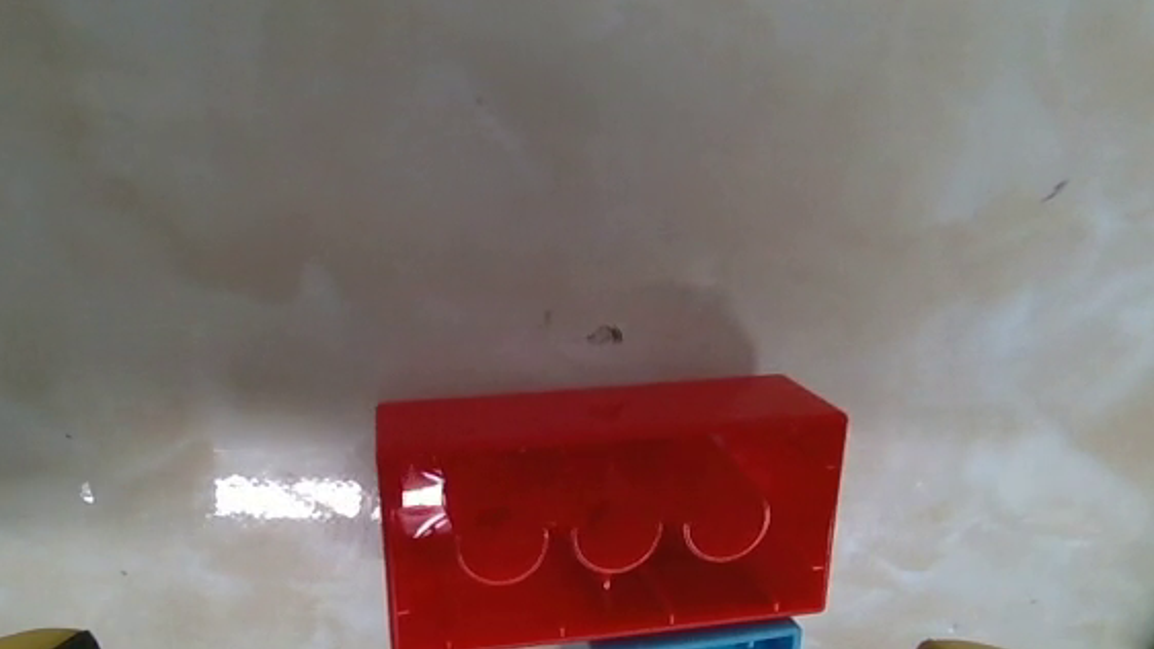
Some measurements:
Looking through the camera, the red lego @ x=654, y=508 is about 11.4cm away.
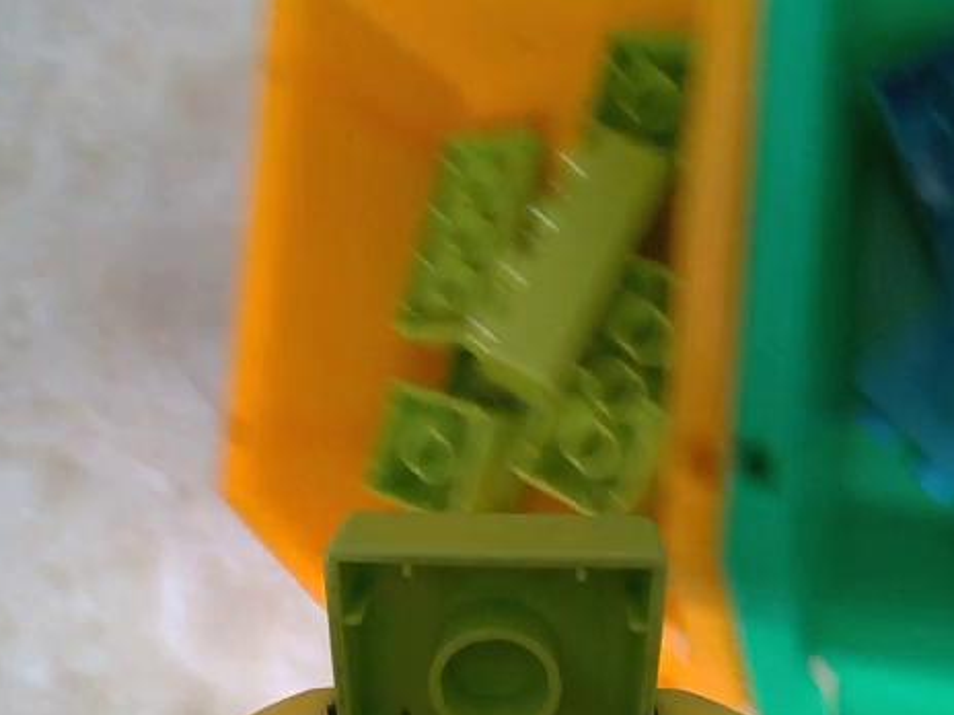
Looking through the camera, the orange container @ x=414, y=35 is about 22.1cm away.
